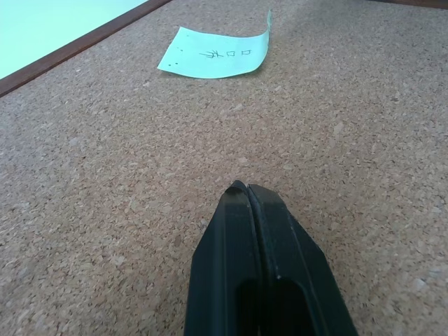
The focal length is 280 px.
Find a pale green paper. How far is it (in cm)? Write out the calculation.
Position in the image: (190, 56)
Edge pixels: (161, 60), (268, 40)
Span in pixels = √((268 − 161)² + (60 − 40)²) = 109 px
True span ≈ 7.1 cm
Distance = focal length × true span / span in pixels = 280 × 7.1 / 109 = 18.2 cm
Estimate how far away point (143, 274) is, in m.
0.093
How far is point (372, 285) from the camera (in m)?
0.083
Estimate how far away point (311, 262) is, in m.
0.064
